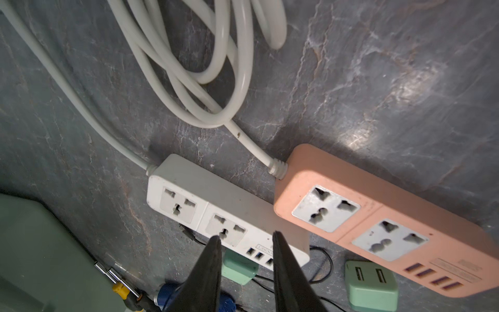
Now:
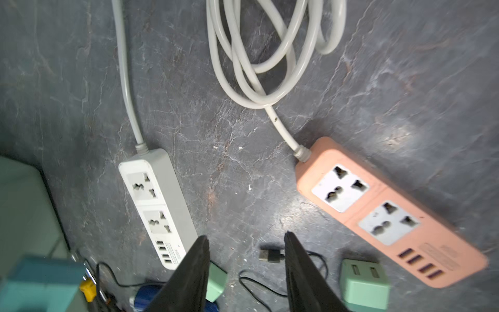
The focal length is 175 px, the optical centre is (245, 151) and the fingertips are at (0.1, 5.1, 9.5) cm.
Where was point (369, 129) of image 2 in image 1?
[357, 129]
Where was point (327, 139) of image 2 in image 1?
[305, 147]
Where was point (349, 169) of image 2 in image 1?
[332, 190]
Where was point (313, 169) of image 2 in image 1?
[289, 192]
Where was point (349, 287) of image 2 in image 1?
[353, 292]
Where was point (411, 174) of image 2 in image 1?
[418, 174]
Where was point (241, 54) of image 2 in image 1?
[174, 67]
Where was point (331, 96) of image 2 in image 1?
[301, 95]
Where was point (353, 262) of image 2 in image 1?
[356, 264]
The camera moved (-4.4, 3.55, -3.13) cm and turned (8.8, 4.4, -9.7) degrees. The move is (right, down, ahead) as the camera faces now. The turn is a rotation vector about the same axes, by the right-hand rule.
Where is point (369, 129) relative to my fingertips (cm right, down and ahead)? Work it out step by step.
Same point in image 1: (357, 129)
Lens distortion: small
Without the rotation = (357, 129) rotated by (-8.8, -4.4, 9.7) degrees = (339, 173)
Shift in y = 173 − 129 = 44 px
Pixels from centre = 173 − 151 = 22 px
Depth = (focal length × move down − pixels from centre × move ahead) / shift = (175 × 3.55 − 22 × (-3.13)) / 44 = (621.25 − (-68.86)) / 44 = 690.11 / 44 = 15.7 cm
Right of the camera ≈ 11.2 cm
Down from the camera ≈ -1.8 cm
Offset = (right, down, depth) − fingertips = (11.2, -1.8, 15.7) − (0.1, 5.1, 9.5) = (11.1, -6.9, 6.2) cm
Would closing now pinch that exact spot? no
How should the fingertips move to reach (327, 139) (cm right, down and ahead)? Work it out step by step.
Same point in image 1: (305, 147)
Lens distortion: small
Without the rotation = (305, 147) rotated by (-8.8, -4.4, 9.7) degrees = (289, 183)
Shift in y = 183 − 139 = 44 px
Pixels from centre = 183 − 151 = 32 px
Depth = (focal length × move down − pixels from centre × move ahead) / shift = (175 × 3.55 − 32 × (-3.13)) / 44 = (621.25 − (-100.16)) / 44 = 721.41 / 44 = 16.4 cm
Right of the camera = (x − centre x) × depth / focal length = (327 − 245) × 16.4 / 175 = 7.7 cm
Down from the camera = (y − centre y) × depth / focal length = (139 − 151) × 16.4 / 175 = -1.1 cm
Offset = (right, down, depth) − fingertips = (7.7, -1.1, 16.4) − (0.1, 5.1, 9.5) = (7.6, -6.2, 6.9) cm
Would closing now pinch that exact spot? no
